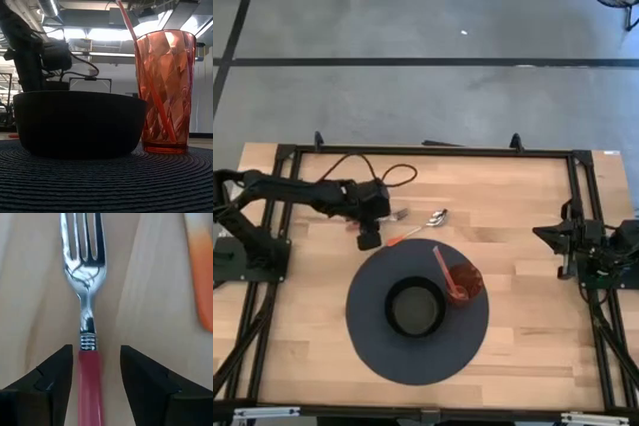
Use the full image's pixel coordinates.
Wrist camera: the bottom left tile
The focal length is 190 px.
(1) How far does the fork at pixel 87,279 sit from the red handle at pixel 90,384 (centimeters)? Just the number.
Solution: 6.6
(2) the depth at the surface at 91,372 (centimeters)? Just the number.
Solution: 11.7
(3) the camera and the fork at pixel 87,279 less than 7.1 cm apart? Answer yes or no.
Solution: no
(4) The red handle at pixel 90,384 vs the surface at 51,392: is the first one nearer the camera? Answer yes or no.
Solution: no
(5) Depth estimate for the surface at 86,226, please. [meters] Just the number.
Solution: 0.123
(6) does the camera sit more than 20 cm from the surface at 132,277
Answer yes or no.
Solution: no
